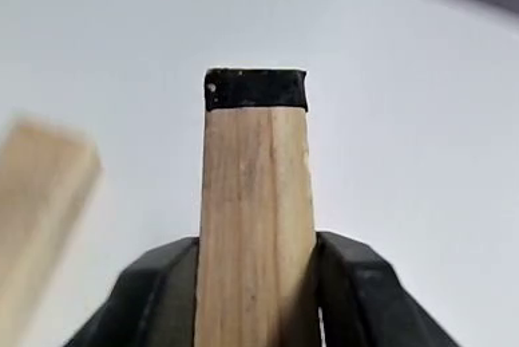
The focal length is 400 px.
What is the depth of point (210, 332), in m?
0.09
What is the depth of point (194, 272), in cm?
9.1
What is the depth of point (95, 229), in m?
0.18
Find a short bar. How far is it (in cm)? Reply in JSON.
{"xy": [254, 181], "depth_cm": 10.1}
